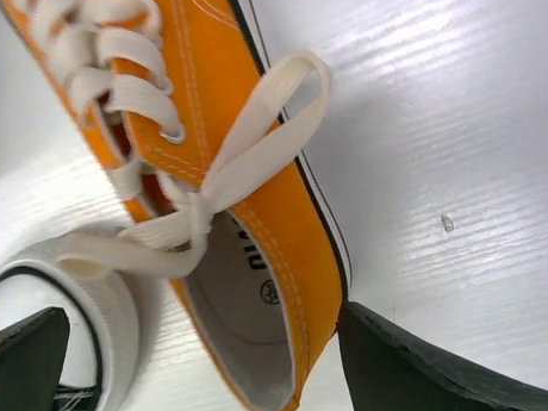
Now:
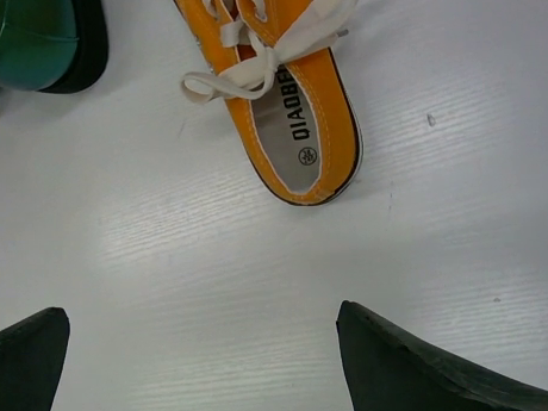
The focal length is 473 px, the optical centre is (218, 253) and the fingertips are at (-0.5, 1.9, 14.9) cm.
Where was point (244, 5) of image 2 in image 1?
[141, 129]
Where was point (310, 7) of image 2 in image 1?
[255, 96]
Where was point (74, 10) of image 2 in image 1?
out of view
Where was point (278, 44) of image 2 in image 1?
[207, 185]
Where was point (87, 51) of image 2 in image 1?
out of view
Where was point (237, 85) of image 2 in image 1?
[150, 248]
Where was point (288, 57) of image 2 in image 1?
[227, 204]
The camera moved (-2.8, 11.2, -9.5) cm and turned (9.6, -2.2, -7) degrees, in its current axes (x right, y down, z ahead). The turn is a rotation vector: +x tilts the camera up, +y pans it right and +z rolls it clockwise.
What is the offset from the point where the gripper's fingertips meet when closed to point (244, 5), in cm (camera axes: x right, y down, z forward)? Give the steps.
Same point in image 1: (141, 129)
Lens distortion: small
With the camera's turn undone = (141, 129) rotated by (-9.6, 2.2, 7) degrees = (172, 204)
Shift in y = 204 − 5 = 199 px
Pixels from centre = 204 − 253 = -49 px
Depth = (focal length × move down − pixels from centre × move ahead) / shift = (473 × 11.2 − (-49) × (-9.5)) / 199 = (5297.6 − 465.5) / 199 = 4832.1 / 199 = 24.3 cm
Right of the camera ≈ 1.4 cm
Down from the camera ≈ -12.9 cm
From the fingertips = (right, down, depth) − fingertips = (1.4, -12.9, 24.3) − (-0.5, 1.9, 14.9) = (1.9, -14.8, 9.4) cm
If I closed now, would that point be between the fingertips? no
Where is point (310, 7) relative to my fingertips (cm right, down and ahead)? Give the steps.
Same point in image 1: (255, 96)
Lens distortion: small
With the camera's turn undone = (255, 96) rotated by (-9.6, 2.2, 7) degrees = (285, 186)
Shift in y = 186 − 7 = 179 px
Pixels from centre = 186 − 253 = -67 px
Depth = (focal length × move down − pixels from centre × move ahead) / shift = (473 × 11.2 − (-67) × (-9.5)) / 179 = (5297.6 − 636.5) / 179 = 4661.1 / 179 = 26.0 cm
Right of the camera ≈ 5.1 cm
Down from the camera ≈ -13.7 cm
From the fingertips = (right, down, depth) − fingertips = (5.1, -13.7, 26.0) − (-0.5, 1.9, 14.9) = (5.6, -15.6, 11.1) cm
If I closed now, would that point be between the fingertips? no
